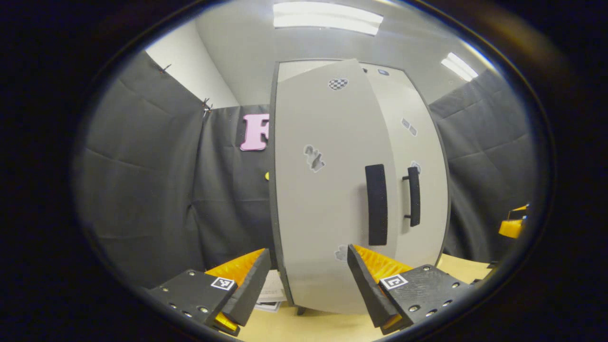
**Find the depth of the surface at (197, 254).**
I'd say 76.3 cm.

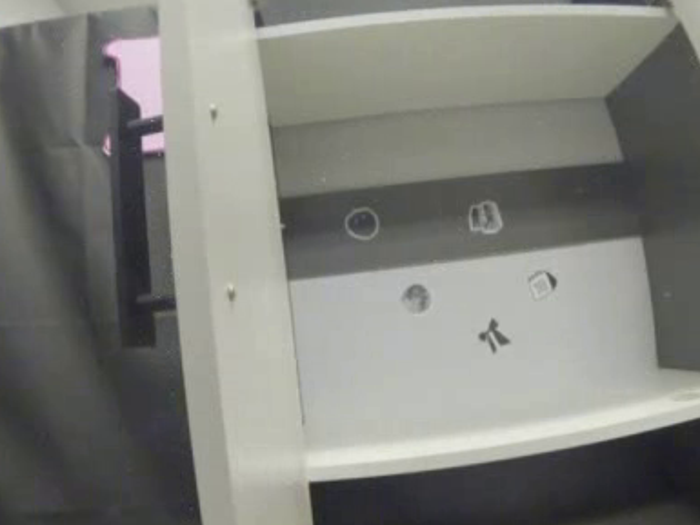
**Find the depth of the surface at (562, 306).**
I'd say 72.9 cm.

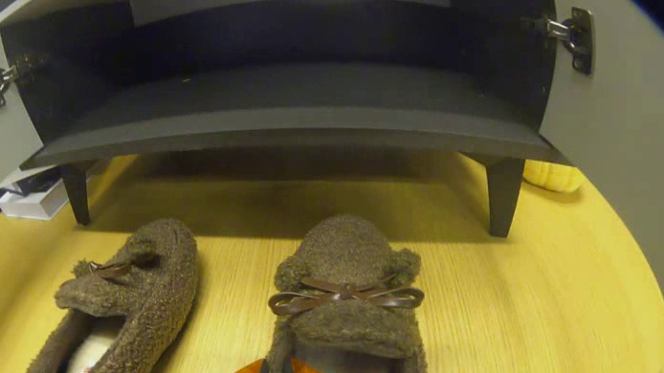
**Find the depth of the shoe cabinet at (284, 109).**
I'd say 21.3 cm.

